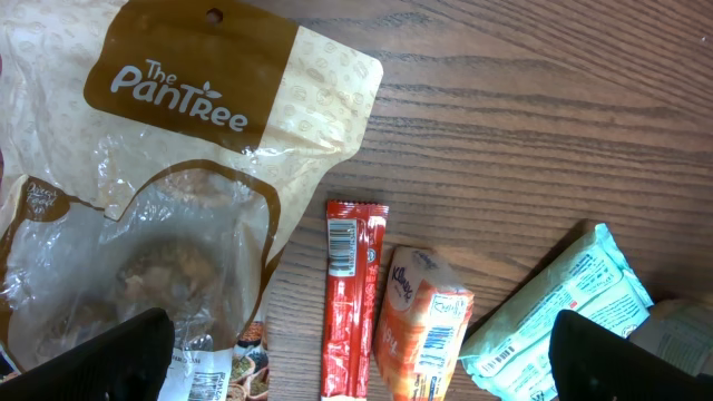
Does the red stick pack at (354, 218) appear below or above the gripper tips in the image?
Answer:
Above.
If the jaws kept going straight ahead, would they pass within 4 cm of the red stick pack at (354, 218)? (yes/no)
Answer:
Yes.
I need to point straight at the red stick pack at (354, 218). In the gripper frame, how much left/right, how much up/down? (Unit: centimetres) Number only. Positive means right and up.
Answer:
[-0.1, -2.2]
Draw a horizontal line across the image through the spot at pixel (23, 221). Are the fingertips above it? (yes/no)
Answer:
No.
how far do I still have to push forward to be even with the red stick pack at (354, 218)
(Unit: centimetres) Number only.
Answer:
10.1
